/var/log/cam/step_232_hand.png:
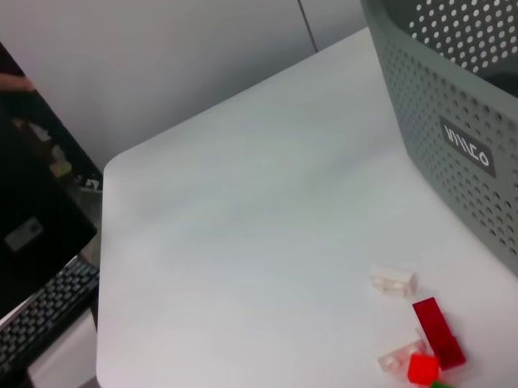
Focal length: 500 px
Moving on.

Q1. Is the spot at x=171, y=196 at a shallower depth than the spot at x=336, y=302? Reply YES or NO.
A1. NO

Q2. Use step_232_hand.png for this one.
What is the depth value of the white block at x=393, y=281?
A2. ~14.2 in

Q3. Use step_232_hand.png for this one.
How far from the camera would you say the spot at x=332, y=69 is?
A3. ~26.2 in

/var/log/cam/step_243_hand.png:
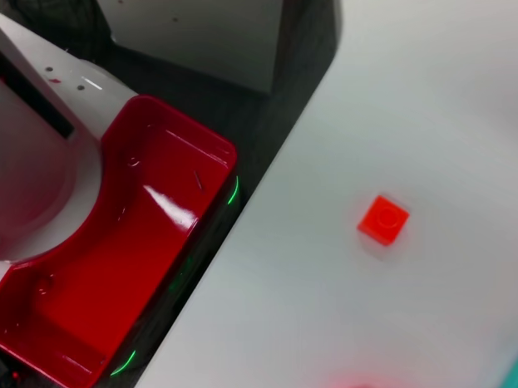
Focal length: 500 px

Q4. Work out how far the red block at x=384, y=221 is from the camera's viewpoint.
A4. ~8.3 in

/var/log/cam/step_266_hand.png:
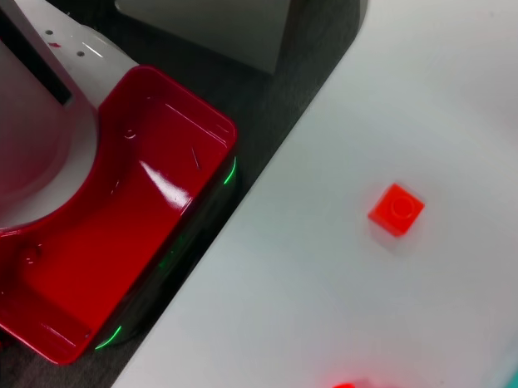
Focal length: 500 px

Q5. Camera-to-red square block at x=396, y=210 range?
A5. ~7.9 in

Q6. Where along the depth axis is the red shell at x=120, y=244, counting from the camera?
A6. ~28.4 in

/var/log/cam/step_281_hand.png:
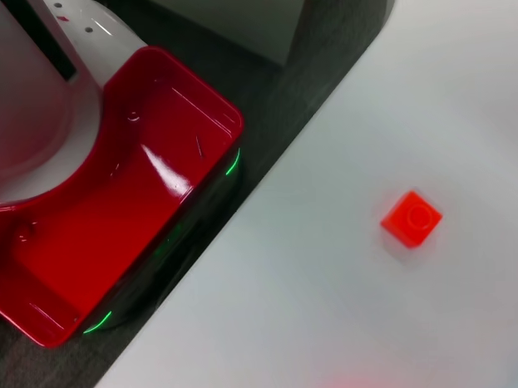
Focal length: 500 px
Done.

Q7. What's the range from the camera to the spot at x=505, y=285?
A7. ~7.5 in

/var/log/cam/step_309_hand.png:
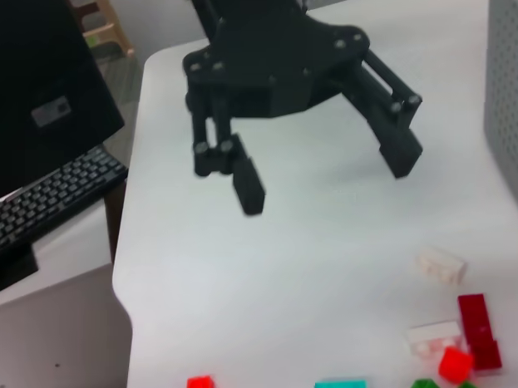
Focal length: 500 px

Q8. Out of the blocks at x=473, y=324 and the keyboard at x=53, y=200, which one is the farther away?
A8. the keyboard

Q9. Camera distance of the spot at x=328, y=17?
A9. ~25.3 in

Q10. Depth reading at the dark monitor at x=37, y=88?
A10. ~25.7 in

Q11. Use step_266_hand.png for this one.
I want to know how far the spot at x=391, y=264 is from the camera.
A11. ~7.9 in

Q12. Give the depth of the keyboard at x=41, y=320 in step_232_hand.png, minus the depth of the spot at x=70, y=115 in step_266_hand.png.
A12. 9.2 in

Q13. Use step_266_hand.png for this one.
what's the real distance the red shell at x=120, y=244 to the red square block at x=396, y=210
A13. ~22.9 in

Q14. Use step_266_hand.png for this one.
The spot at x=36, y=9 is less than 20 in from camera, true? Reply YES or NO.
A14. NO

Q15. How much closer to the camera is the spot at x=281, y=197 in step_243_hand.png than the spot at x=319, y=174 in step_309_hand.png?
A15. 8.9 in

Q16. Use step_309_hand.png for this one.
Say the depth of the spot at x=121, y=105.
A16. ~79.2 in

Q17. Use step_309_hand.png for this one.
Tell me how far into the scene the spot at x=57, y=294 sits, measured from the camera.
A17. ~28.3 in

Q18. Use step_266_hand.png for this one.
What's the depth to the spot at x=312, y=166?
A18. ~8.2 in

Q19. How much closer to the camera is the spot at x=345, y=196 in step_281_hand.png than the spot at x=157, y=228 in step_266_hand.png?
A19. 21.1 in

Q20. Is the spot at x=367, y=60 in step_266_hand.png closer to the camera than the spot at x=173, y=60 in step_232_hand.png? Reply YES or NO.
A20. YES

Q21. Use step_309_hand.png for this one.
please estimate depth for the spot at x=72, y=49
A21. ~25.5 in

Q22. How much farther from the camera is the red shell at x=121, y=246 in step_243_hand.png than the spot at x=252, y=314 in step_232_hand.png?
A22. 13.2 in

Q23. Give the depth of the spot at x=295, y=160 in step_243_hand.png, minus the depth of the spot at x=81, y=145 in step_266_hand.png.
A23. -15.3 in

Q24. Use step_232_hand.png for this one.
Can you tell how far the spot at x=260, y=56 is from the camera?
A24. ~29.8 in

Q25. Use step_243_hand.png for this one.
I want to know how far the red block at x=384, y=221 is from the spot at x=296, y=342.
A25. ~2.4 in

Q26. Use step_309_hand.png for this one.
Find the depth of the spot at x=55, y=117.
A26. ~27.3 in

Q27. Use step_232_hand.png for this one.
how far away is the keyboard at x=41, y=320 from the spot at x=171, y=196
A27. ~14.8 in

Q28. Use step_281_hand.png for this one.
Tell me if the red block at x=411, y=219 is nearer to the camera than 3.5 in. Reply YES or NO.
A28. NO

